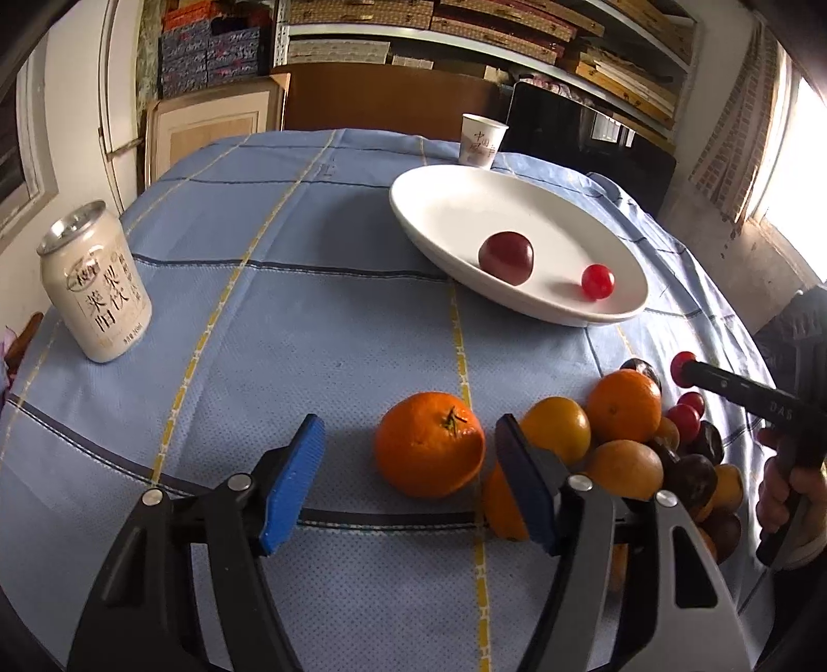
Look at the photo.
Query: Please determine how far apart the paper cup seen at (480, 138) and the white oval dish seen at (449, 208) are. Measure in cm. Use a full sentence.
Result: The 3D distance between the paper cup seen at (480, 138) and the white oval dish seen at (449, 208) comes to 20.3 cm.
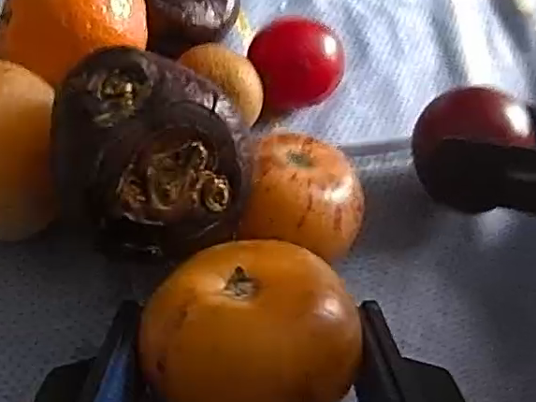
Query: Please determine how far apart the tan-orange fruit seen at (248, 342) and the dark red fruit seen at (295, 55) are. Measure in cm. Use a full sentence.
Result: The 3D distance between the tan-orange fruit seen at (248, 342) and the dark red fruit seen at (295, 55) comes to 10.3 cm.
